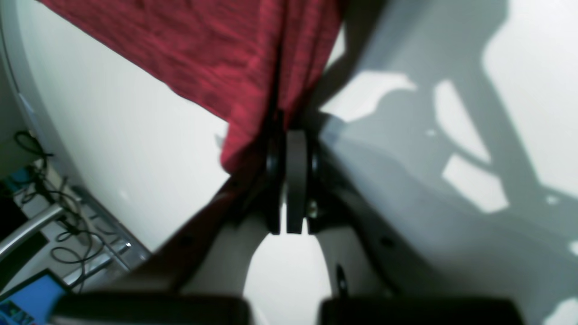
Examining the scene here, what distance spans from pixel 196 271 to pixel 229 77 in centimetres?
9.7

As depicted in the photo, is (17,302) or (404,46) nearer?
(404,46)

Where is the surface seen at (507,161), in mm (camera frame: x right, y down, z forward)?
(68, -1, 77)

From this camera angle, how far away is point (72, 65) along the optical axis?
0.23m

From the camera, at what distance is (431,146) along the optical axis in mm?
88

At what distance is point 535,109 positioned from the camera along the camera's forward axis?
0.07 meters

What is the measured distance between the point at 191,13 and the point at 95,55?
0.13 meters

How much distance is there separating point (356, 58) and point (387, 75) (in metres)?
0.01

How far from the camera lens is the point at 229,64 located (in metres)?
0.12

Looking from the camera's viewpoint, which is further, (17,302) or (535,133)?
(17,302)

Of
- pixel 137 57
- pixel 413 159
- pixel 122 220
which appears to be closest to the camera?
pixel 413 159

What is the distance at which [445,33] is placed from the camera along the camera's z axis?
2.71 inches

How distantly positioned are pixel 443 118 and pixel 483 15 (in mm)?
30

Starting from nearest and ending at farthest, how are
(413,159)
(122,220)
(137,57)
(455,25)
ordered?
(455,25)
(413,159)
(137,57)
(122,220)

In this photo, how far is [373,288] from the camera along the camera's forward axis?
0.06 m

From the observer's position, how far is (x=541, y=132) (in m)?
0.07

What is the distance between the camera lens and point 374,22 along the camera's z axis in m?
0.08

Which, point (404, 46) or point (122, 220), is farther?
point (122, 220)

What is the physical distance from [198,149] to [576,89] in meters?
0.19

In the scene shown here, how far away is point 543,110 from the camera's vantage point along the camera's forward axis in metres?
0.07

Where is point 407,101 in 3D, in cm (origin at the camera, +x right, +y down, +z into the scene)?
(3.9, -2.2, 8.4)

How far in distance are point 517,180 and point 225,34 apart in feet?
0.42

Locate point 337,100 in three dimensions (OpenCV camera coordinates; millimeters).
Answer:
(17, -26, 99)
